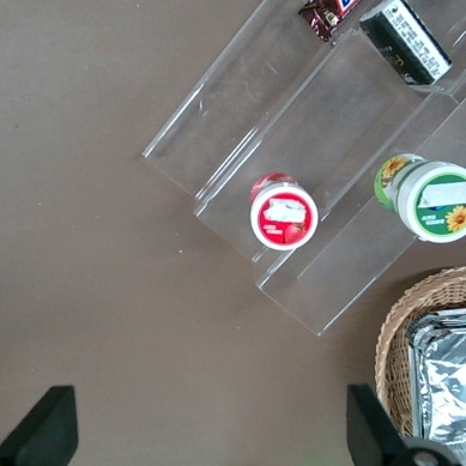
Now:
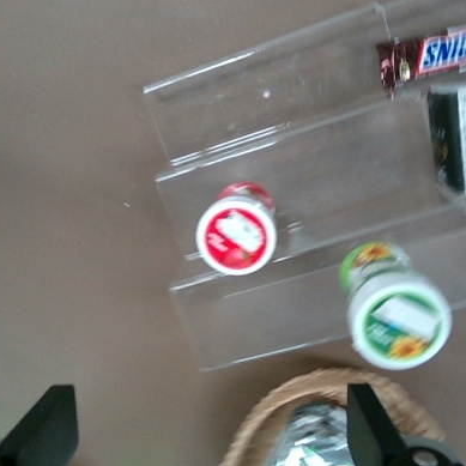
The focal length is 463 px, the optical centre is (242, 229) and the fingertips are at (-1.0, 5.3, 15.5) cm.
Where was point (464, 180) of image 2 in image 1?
[427, 70]
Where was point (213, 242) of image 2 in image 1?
[270, 231]
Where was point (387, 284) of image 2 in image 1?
[416, 180]
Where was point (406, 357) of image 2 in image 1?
[464, 223]
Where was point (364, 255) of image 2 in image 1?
[387, 172]
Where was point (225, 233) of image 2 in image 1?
[274, 219]
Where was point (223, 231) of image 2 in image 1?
[272, 219]
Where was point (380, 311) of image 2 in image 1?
[423, 203]
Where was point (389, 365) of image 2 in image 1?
[456, 236]
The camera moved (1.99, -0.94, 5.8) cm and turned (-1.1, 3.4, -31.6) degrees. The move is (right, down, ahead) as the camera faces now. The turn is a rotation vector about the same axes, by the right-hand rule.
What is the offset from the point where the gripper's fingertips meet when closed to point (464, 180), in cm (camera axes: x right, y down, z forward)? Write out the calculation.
Match in image 1: (427, 70)
Lens distortion: small, but the shift is too small to rely on once the turn is undone
Depth ≈ 33.7 cm
Right of the camera = (x - centre x) × depth / focal length = (464 - 242) × 33.7 / 463 = 16.2 cm
Down from the camera = (y - centre y) × depth / focal length = (180 - 229) × 33.7 / 463 = -3.6 cm
From the fingertips = (right, down, depth) - fingertips = (16.2, -3.6, 33.7) - (-1.0, 5.3, 15.5) = (17.2, -8.9, 18.2) cm
Would the fingertips close on that exact spot? no
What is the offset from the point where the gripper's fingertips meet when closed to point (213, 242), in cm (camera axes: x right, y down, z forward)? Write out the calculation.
Match in image 1: (270, 231)
Lens distortion: small
Corrected for the turn = (270, 231) rotated by (1.1, -3.4, 31.6) degrees = (241, 230)
Shift in x = 241 - 213 = 28 px
Pixels from centre = 241 - 242 = -1 px
Depth = (focal length × move right - pixels from centre × move ahead) / shift = (463 × 1.99 - (-1) × 5.8) / 28 = (921.37 - (-5.8)) / 28 = 927.17 / 28 = 33.1 cm
Right of the camera = (x - centre x) × depth / focal length = (213 - 242) × 33.1 / 463 = -2.1 cm
Down from the camera = (y - centre y) × depth / focal length = (242 - 229) × 33.1 / 463 = 0.9 cm
From the fingertips = (right, down, depth) - fingertips = (-2.1, 0.9, 33.1) - (-1.0, 5.3, 15.5) = (-1.1, -4.4, 17.6) cm
Would the fingertips close on that exact spot? no
